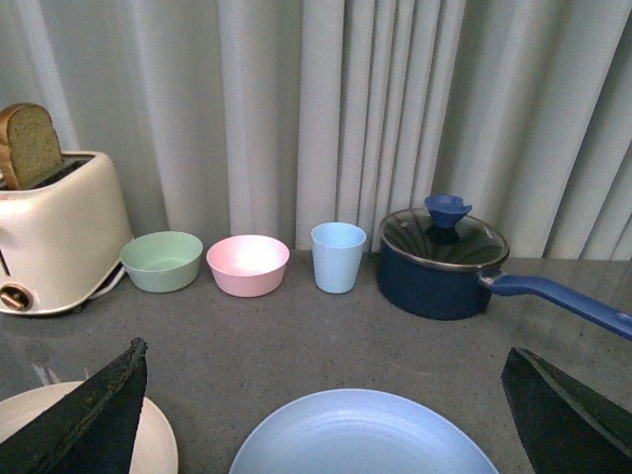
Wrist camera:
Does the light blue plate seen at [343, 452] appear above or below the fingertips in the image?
Below.
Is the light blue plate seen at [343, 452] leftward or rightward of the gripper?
Right.
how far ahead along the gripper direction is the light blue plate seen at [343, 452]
169 mm.
